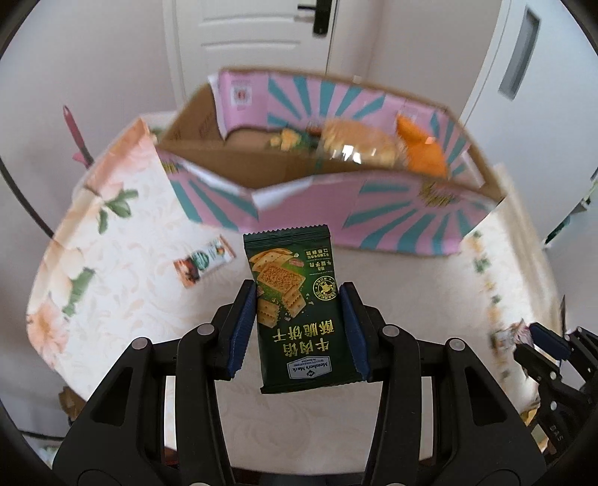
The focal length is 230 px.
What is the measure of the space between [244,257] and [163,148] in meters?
0.121

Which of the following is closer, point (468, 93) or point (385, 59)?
point (468, 93)

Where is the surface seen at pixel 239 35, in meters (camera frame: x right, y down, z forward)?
(-0.280, -0.887, 0.758)

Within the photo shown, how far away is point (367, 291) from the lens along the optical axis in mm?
201

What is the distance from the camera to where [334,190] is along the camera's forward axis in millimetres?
163

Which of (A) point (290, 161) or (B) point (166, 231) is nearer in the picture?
(A) point (290, 161)

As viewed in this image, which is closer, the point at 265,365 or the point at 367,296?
the point at 265,365

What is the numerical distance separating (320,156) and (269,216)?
77 millimetres

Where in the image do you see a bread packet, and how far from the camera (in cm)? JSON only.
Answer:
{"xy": [355, 142], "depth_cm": 21.5}

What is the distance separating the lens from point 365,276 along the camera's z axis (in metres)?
0.210

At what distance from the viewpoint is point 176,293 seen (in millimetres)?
182

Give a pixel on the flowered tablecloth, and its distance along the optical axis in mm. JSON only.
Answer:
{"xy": [112, 261], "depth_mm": 188}

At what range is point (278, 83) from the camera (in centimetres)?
24.9

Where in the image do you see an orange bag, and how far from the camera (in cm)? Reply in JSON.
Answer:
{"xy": [422, 149], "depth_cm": 21.6}

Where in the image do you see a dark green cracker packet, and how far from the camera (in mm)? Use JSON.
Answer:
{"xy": [295, 303], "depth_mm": 112}

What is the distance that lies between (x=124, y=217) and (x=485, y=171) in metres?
0.417

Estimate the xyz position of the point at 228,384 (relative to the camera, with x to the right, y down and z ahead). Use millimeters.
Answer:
(-55, 121, 143)

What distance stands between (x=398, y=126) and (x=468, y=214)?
0.439 ft

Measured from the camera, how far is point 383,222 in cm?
19.7

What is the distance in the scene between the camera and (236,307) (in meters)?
0.094

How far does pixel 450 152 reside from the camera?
242mm
